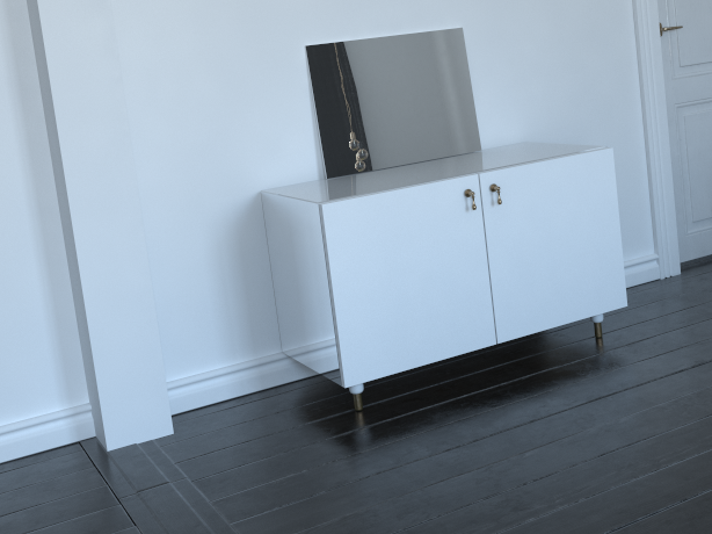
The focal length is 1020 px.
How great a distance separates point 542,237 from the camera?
144 inches

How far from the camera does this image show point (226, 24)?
11.9ft

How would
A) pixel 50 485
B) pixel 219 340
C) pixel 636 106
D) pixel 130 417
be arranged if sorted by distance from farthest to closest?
1. pixel 636 106
2. pixel 219 340
3. pixel 130 417
4. pixel 50 485

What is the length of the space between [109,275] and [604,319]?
6.52ft

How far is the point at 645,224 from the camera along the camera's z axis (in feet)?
15.1

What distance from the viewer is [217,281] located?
3.75m

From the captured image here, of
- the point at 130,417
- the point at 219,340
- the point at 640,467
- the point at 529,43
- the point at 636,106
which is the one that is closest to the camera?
the point at 640,467

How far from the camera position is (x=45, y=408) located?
11.6ft

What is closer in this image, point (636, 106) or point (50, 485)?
point (50, 485)

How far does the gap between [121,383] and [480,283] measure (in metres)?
1.26

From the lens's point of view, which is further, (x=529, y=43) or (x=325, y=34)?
(x=529, y=43)

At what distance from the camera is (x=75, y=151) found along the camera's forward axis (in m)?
3.26

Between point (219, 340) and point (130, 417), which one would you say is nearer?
point (130, 417)

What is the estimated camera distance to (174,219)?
3.64 metres

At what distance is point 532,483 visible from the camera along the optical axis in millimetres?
2822

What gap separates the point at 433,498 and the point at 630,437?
0.64 metres

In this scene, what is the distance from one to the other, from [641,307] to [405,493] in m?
1.82

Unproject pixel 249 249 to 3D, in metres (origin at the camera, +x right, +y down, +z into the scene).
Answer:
(-0.39, -0.07, 3.78)

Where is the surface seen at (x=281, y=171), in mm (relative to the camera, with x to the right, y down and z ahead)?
(-278, -357, 3793)

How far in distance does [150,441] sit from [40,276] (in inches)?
26.0

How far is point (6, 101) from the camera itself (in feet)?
10.9

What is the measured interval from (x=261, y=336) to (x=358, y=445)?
0.77m

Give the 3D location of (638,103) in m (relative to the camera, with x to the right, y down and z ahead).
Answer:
(1.27, -0.73, 4.50)
